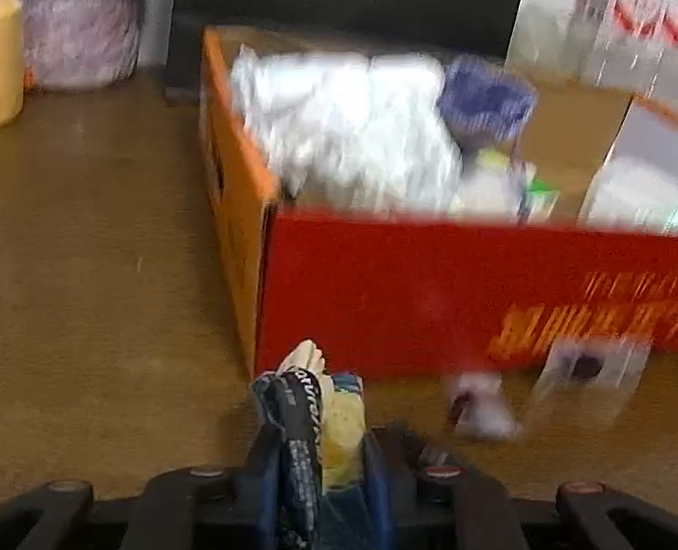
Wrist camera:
more remote of the surface at (617, 428) and the surface at (200, 479) = the surface at (617, 428)
red cardboard box position in the image = (503, 274)
